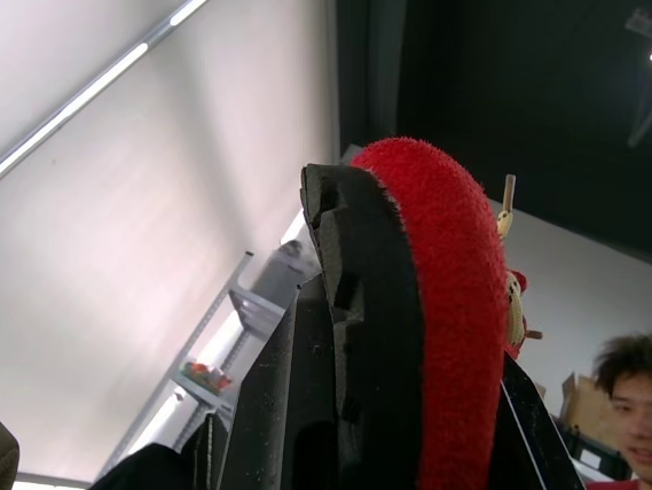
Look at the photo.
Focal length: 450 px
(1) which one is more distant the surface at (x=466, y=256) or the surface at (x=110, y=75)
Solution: The surface at (x=110, y=75).
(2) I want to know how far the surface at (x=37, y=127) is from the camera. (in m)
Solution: 1.023 m.
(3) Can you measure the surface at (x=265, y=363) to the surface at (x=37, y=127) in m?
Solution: 1.189 m.
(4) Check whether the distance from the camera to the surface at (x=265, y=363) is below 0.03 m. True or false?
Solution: False.
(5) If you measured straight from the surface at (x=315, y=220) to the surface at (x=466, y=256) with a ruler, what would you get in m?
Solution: 0.024 m.
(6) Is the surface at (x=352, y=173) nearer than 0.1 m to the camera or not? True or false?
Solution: True.
